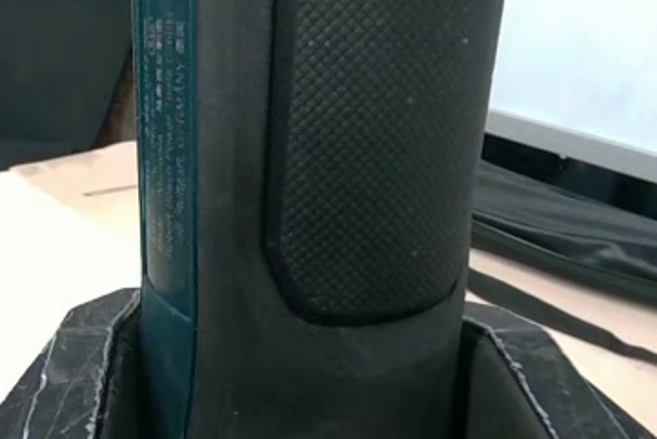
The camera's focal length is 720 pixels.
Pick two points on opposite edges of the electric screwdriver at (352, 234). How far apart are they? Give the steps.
Physical size ≈ 3.2 cm
Edge pixels: (144, 234), (468, 234)
Size in pixels = 468 - 144 = 324 px
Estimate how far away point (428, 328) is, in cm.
7.1
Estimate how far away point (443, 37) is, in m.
0.062
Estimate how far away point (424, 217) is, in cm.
6.6
